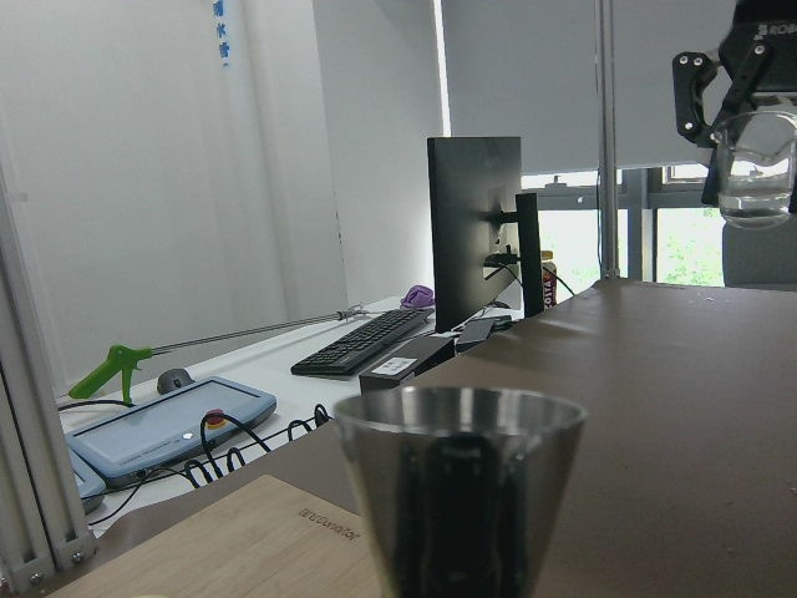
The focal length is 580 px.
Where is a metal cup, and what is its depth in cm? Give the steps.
Location: (457, 470)
Edge pixels: (355, 492), (562, 492)
Apparent span = 562 − 355 = 207 px
Real span ≈ 3.7 cm
Distance = focal length × real span / apparent span = 580 × 3.7 / 207 = 10.4 cm
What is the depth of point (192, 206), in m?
2.641
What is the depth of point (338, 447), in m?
0.671
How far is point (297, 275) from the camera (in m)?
2.605
